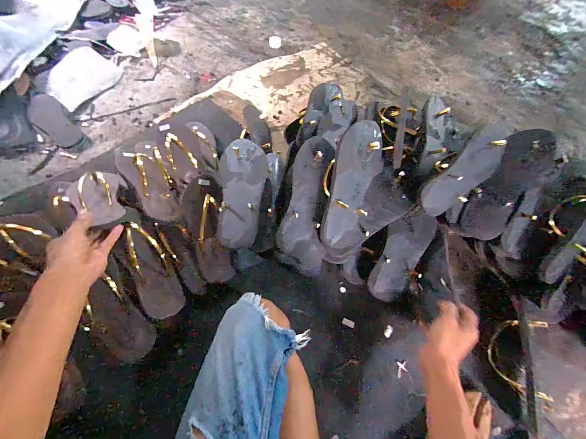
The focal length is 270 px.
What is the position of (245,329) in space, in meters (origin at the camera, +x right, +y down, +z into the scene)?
(-0.076, 0.173, 0.431)

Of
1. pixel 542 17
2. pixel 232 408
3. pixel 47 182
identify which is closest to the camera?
pixel 232 408

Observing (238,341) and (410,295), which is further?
(410,295)

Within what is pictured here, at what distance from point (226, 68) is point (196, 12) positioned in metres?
0.431

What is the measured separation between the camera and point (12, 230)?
22.85 inches

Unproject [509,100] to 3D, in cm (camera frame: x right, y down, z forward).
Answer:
(83.5, -45.8, 105.5)

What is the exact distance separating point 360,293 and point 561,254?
1.308 feet

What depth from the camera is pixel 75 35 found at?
928 millimetres

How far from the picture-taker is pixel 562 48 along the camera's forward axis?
1072mm

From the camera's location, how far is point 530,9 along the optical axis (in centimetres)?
126.5

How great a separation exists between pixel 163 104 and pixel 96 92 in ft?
0.740

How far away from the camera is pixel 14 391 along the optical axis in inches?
11.37

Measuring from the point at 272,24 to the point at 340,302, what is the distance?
3.437ft

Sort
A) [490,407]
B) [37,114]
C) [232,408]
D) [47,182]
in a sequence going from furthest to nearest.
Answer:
[37,114] > [47,182] > [490,407] > [232,408]

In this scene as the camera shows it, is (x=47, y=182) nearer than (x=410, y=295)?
No

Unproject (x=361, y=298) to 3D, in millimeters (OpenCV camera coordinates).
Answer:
(147, 168, 585)

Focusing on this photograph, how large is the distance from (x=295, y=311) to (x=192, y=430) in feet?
0.909

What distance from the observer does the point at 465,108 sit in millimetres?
879

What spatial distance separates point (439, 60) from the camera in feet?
3.516

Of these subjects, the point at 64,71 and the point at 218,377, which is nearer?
the point at 218,377

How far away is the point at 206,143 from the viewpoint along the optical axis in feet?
2.344

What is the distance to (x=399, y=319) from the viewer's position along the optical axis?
1.815ft

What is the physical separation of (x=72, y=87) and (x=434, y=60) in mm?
1291
